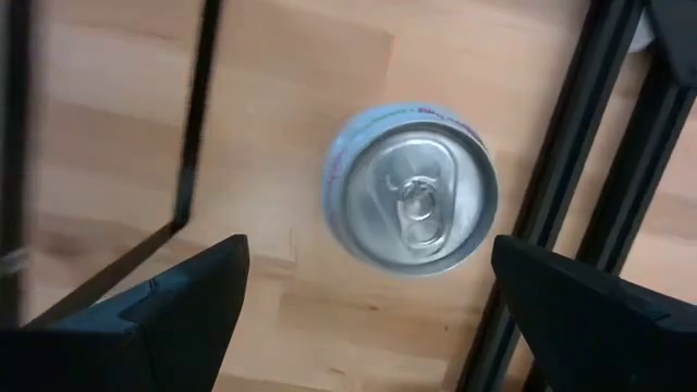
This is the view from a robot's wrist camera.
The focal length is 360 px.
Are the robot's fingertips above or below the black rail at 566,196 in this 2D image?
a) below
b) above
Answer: a
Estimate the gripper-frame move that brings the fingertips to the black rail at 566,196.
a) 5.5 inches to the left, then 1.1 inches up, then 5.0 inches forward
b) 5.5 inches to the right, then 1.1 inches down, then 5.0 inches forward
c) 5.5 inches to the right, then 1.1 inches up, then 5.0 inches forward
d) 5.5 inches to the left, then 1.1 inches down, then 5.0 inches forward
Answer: b
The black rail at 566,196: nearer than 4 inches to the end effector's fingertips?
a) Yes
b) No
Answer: b
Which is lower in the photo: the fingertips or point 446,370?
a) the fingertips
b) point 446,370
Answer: b
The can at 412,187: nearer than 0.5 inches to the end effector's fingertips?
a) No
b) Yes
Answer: a
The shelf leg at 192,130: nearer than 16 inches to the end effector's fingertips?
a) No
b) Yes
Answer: b
